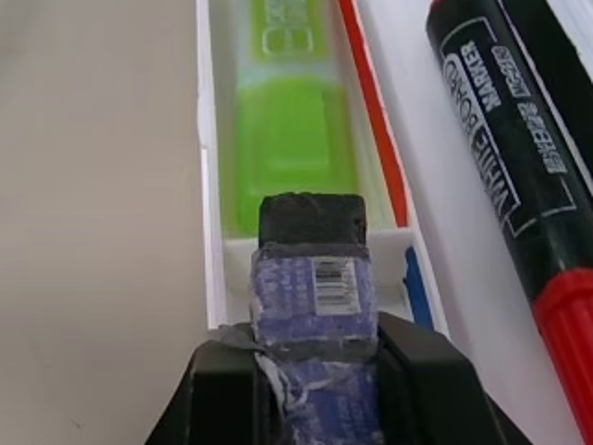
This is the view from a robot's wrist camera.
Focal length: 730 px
foreground pick, the black-barrelled red marker @ [555, 274] vs the chunky light-green marker @ [287, 69]	black-barrelled red marker
greater camera distance (the point at [104, 425], the small dark block @ [318, 301])	point at [104, 425]
the point at [218, 200]/the point at [370, 340] closer to camera	point at [370, 340]
distance from camera to the point at [303, 420] (millimetres)	77
the point at [276, 401] camera distance (millimetres)	78
the point at [477, 12] distance from lens (millimetres)	189
